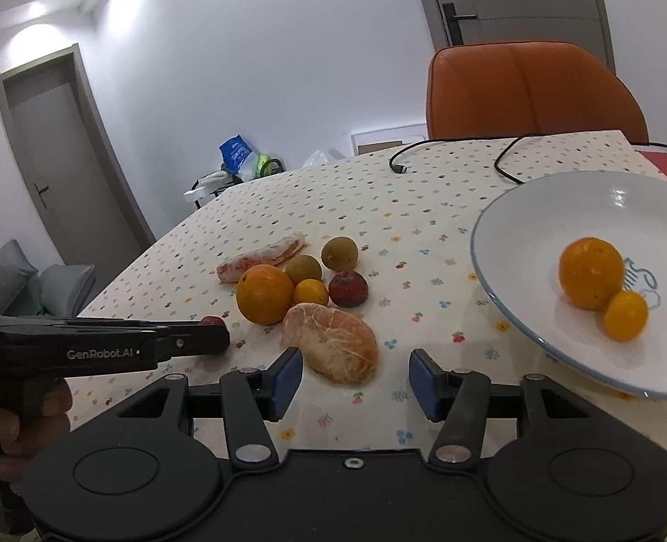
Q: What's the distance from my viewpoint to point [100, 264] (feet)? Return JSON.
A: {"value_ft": 7.3}
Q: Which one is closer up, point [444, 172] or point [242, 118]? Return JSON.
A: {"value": "point [444, 172]"}
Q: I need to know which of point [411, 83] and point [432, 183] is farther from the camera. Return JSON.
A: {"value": "point [411, 83]"}
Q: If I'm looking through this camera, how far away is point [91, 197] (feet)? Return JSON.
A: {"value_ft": 7.1}
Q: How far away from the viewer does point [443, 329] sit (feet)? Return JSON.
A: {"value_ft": 0.6}
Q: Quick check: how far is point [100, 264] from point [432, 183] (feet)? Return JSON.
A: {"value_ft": 8.9}
